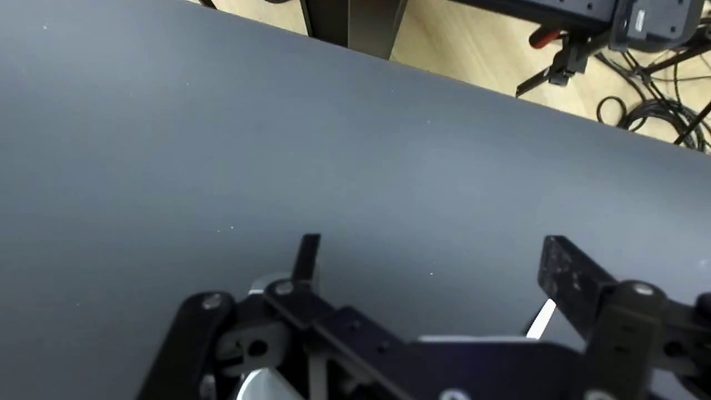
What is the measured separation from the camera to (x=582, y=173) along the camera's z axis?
1.490 ft

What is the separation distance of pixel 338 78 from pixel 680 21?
36.1cm

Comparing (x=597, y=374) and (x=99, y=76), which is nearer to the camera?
(x=597, y=374)

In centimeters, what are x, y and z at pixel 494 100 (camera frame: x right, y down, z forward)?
(15.1, -11.2, 45.2)

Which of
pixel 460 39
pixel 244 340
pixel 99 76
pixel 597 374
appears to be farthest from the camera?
pixel 460 39

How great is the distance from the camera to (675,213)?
0.457m

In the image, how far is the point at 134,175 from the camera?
44.4 centimetres

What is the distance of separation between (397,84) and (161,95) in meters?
0.257

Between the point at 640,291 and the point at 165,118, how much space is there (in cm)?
45.2

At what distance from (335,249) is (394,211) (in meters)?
0.077

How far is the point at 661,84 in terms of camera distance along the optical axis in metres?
1.235

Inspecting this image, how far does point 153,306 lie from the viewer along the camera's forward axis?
44.7cm

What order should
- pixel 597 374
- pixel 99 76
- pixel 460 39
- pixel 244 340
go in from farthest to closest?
pixel 460 39
pixel 99 76
pixel 244 340
pixel 597 374

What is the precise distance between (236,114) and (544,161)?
0.343m

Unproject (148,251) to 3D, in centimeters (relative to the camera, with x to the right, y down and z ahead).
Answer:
(-23.0, 5.4, 44.6)

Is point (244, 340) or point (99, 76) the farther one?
point (99, 76)

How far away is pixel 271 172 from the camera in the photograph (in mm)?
447

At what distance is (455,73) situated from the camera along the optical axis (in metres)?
1.275

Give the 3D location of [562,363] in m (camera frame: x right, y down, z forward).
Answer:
(0.045, 0.035, 0.089)

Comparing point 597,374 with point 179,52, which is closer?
point 597,374

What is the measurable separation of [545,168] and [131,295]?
47.8cm

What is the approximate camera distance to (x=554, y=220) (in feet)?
1.489

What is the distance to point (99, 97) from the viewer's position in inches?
17.38
